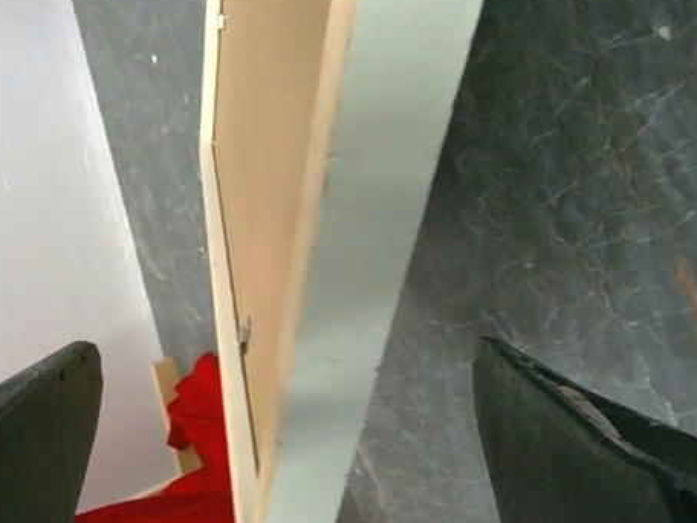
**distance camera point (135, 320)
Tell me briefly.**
Around 686 mm.

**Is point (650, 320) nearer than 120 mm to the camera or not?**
no

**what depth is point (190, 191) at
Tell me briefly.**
Roughly 535 mm from the viewpoint.

